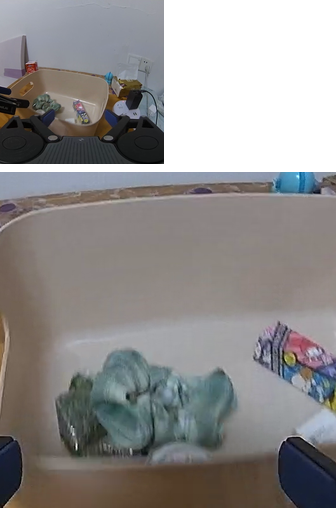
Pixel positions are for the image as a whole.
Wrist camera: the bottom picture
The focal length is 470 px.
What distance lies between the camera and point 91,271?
0.338 metres

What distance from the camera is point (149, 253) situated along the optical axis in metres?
0.336

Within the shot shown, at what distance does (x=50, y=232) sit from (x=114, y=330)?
0.099 metres

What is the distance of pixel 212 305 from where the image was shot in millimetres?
375

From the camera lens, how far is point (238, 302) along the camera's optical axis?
376mm

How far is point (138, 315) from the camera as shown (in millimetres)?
370

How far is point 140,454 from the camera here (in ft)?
0.897

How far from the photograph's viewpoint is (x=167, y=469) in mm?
167

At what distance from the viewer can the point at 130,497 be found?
184mm

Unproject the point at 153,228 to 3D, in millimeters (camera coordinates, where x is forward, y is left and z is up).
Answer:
(324, 10, 78)

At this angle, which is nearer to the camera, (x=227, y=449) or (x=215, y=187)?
(x=227, y=449)

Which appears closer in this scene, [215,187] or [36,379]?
[36,379]

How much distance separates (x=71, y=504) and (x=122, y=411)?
95 millimetres

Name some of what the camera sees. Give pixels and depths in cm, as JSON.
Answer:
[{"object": "beige bin", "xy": [216, 214], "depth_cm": 32.4}]

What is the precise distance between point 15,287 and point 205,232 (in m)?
0.138

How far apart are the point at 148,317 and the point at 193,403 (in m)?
0.106

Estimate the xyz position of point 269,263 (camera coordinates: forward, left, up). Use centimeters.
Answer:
(35.6, -7.8, 5.8)

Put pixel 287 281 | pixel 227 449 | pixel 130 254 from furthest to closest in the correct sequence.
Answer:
pixel 287 281 > pixel 130 254 > pixel 227 449
